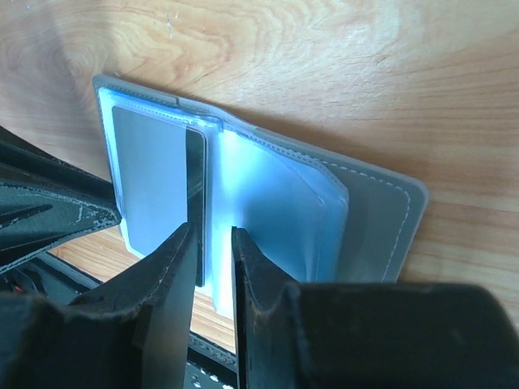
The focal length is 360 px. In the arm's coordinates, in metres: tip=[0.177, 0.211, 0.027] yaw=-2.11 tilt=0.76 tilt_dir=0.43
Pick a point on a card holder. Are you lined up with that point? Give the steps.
Card holder: at (209, 172)
Going straight down, the gripper lands at: (219, 227)
Error right in the picture ≈ -0.004 m
Error up in the picture ≈ 0.024 m
Picture right, in the arm's axes = (cos(yaw), sin(yaw)) = (cos(-2.11), sin(-2.11)) = (-0.513, -0.858)
Picture up, in the arm's axes = (-sin(yaw), cos(yaw)) = (0.858, -0.513)
Move = error right * picture right + error up * picture up = -0.004 * (-0.513, -0.858) + 0.024 * (0.858, -0.513) = (0.023, -0.009) m
New position = tip + move = (0.177, 0.211) + (0.023, -0.009) = (0.200, 0.202) m
Distance to move = sqrt(0.023^2 + (-0.009)^2) = 0.025 m
Lined up (within 0.02 m)? 0.025 >= 0.02, so no
